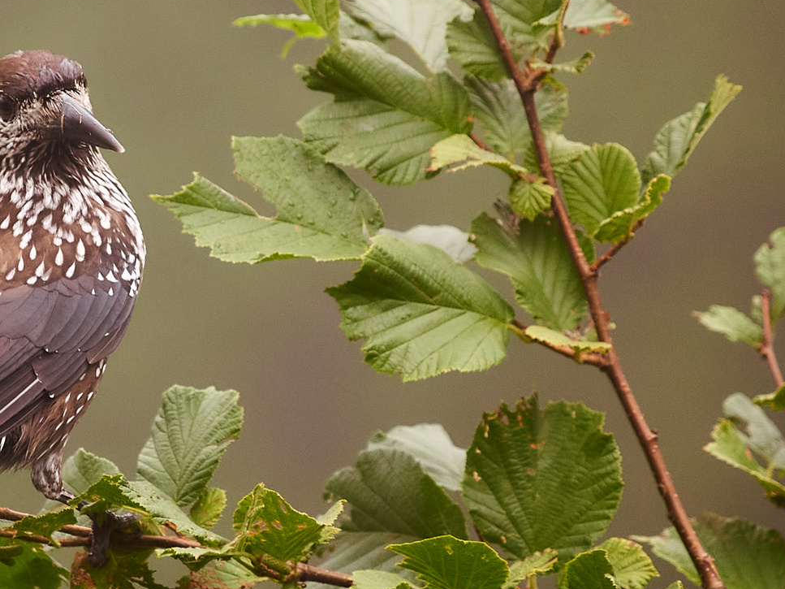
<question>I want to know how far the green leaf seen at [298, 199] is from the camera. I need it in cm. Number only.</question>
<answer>75</answer>
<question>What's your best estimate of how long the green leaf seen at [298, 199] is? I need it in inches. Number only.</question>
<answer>4</answer>
